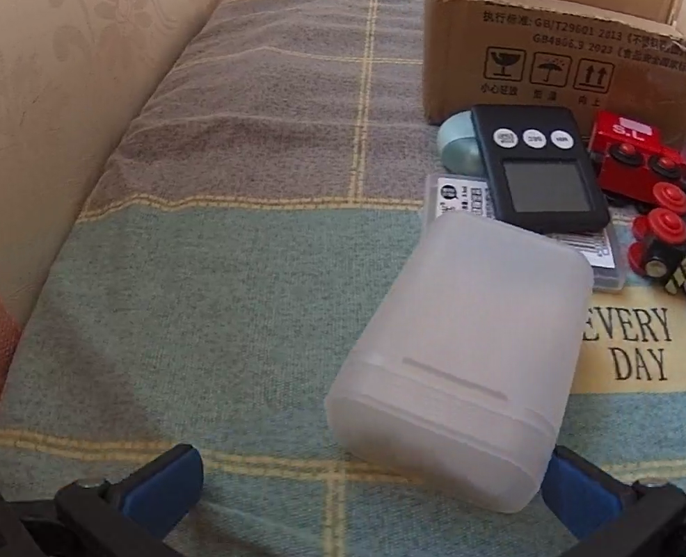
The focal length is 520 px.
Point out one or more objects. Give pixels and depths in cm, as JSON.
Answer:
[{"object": "white plastic case", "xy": [458, 358], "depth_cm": 13.1}]

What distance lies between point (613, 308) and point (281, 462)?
144mm

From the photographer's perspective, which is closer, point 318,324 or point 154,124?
point 318,324

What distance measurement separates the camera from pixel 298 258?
0.714ft

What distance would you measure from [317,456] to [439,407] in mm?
57

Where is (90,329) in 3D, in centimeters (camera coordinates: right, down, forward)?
(-10.4, 1.9, 19.5)

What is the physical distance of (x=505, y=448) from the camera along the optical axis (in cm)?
11.6

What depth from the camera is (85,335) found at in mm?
193

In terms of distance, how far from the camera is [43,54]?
20.8cm

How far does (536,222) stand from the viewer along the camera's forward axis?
0.653 ft

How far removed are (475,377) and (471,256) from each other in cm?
4.3

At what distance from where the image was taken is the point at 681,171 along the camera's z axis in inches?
8.24

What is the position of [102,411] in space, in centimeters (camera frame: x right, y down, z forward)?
(-8.9, 4.7, 17.1)

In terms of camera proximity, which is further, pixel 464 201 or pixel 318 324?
pixel 464 201

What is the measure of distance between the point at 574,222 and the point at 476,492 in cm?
12.9

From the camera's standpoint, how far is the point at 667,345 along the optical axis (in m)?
0.179

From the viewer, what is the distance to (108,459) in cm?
15.8
